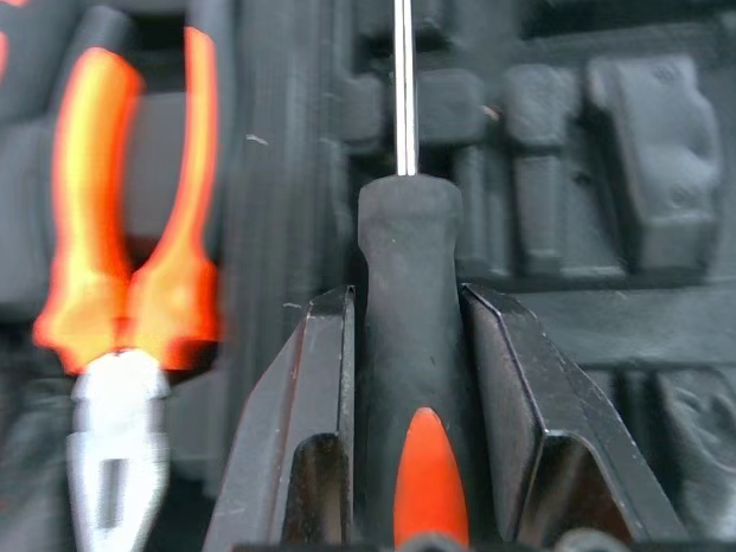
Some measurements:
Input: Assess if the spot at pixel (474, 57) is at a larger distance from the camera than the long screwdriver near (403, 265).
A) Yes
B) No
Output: A)
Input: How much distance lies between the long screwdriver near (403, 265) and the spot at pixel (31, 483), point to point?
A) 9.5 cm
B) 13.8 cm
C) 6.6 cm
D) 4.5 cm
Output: A)
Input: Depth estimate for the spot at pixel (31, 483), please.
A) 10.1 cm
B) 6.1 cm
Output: A)
